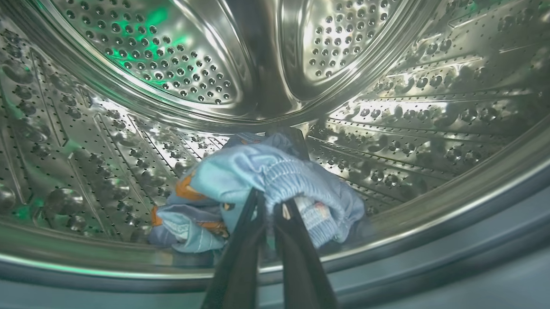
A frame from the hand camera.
- how far away is the steel drum at (163, 53) from the camera in this shot
Tell me briefly.
- Maybe 32.7 centimetres.
- Looking at this photo, what's the depth of pixel (353, 270)? Tell me briefly.
- About 13.8 centimetres from the camera.
- What depth does the camera see pixel (83, 294) at? Answer in a sentence.
- It's about 11.6 centimetres away.
- Identify whichever of pixel (534, 64) and pixel (111, 92) lies farther from the camera. Answer in a sentence.
- Pixel (111, 92) sits farther back.
- Pixel (347, 17) — depth? Tell me briefly.
- 30.9 centimetres or so.
